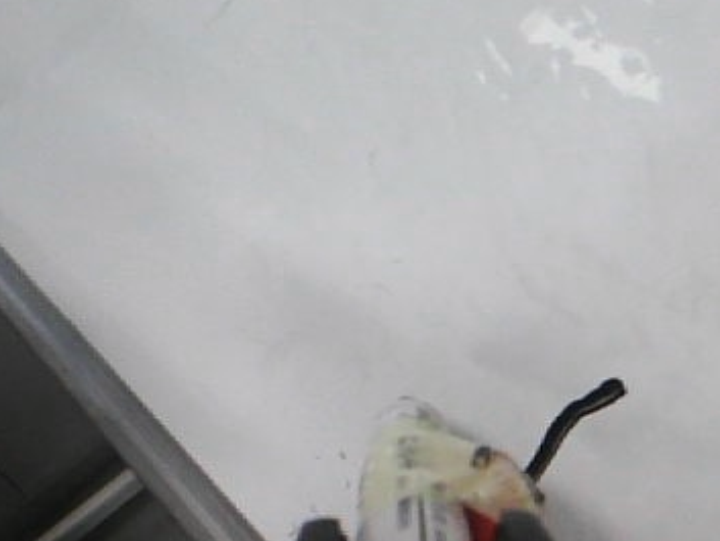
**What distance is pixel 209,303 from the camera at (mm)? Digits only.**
307

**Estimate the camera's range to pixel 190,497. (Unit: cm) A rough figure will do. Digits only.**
31

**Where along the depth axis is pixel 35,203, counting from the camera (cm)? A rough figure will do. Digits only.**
37

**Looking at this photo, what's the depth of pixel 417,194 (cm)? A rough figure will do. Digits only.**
25

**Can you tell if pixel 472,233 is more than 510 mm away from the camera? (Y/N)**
N

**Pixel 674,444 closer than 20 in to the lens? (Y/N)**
Y

